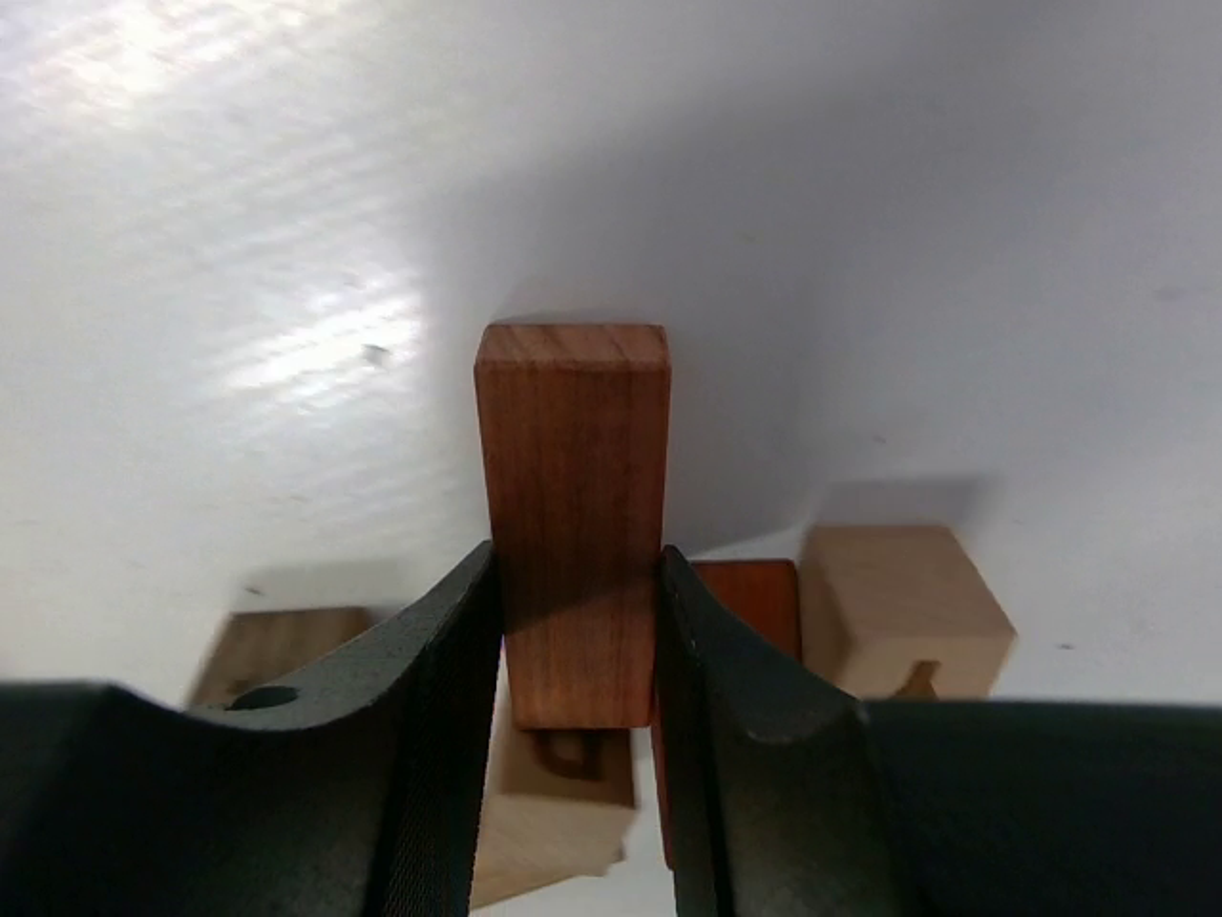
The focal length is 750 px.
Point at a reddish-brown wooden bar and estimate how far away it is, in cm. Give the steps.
Position in the image: (573, 509)
Endpoints: (491, 527), (661, 527)
Size in pixels = 661 - 491 = 170 px
Physical size ~ 2.9 cm
Distance = focal length * physical size / size in pixels = 750 * 2.9 / 170 = 12.8 cm
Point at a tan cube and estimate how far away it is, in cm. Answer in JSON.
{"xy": [902, 608], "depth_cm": 12.9}
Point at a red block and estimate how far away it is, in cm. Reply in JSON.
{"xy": [757, 598], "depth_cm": 15.1}
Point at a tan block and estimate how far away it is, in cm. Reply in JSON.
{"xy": [554, 812], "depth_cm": 15.5}
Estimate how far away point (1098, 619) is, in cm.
16.9
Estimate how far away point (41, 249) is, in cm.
11.2
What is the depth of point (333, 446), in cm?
13.4
